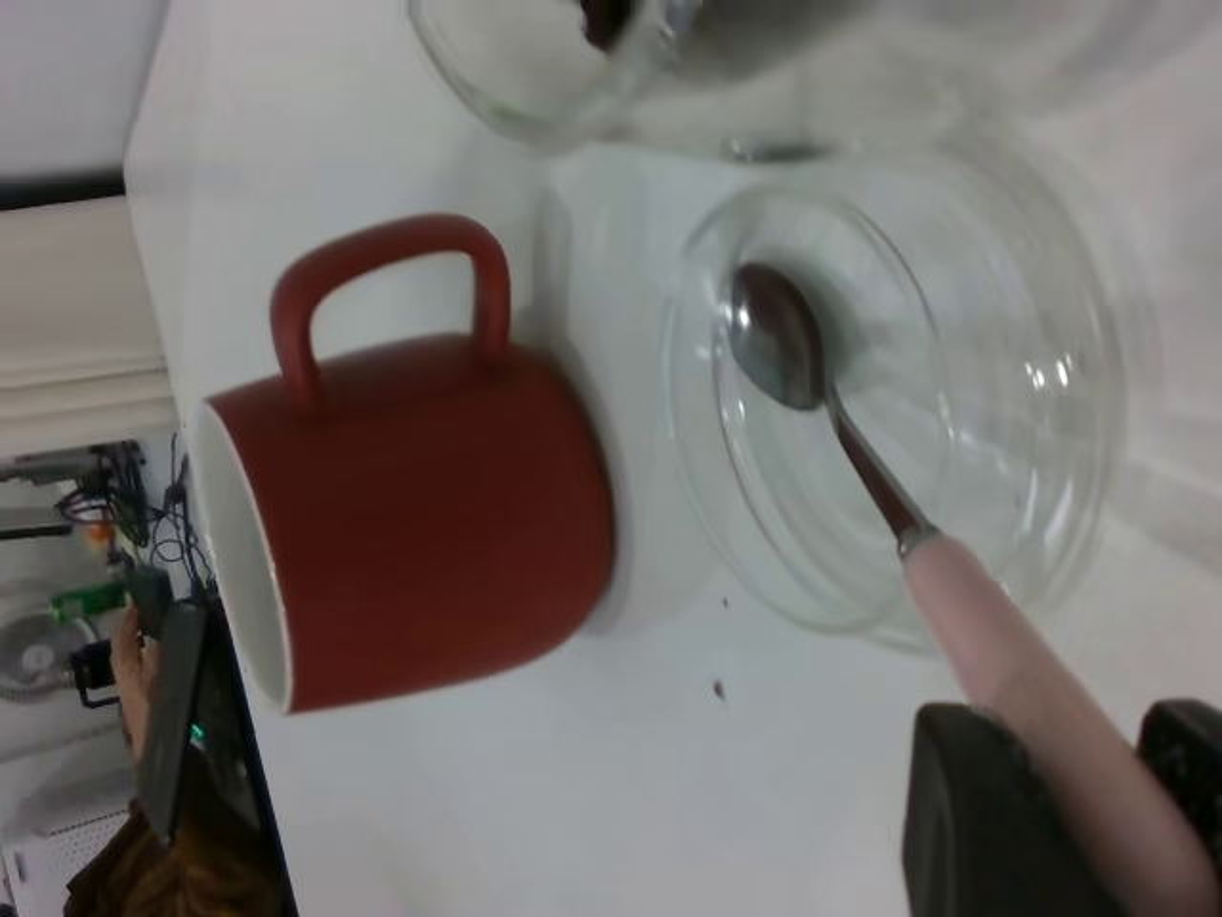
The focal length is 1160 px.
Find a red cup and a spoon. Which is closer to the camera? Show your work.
Red cup: at (405, 495), depth ≈ 26.8 cm
Spoon: at (1127, 822), depth ≈ 10.2 cm
Comparison: 10.2 < 26.8
Answer: spoon
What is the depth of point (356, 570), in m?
0.260
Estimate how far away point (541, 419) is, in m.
0.289
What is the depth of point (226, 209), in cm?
59.4
